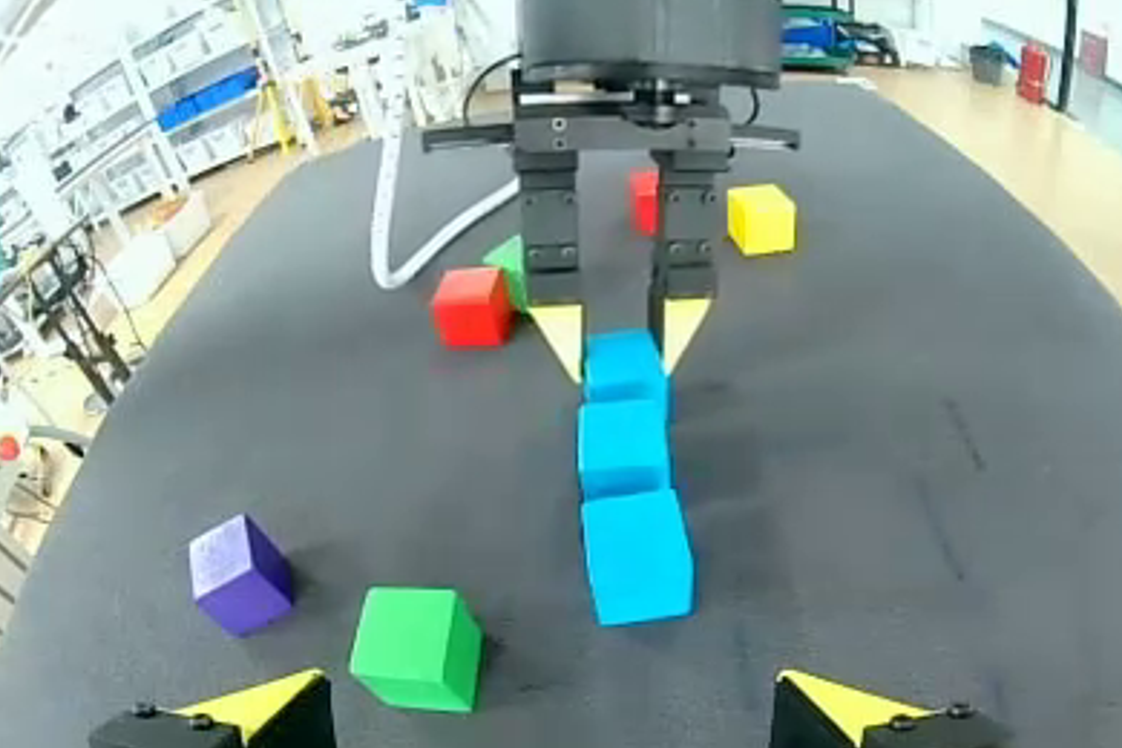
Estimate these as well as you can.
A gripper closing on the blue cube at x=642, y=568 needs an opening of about twenty-nine millimetres.
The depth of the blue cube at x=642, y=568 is one hundred seventy-two millimetres.
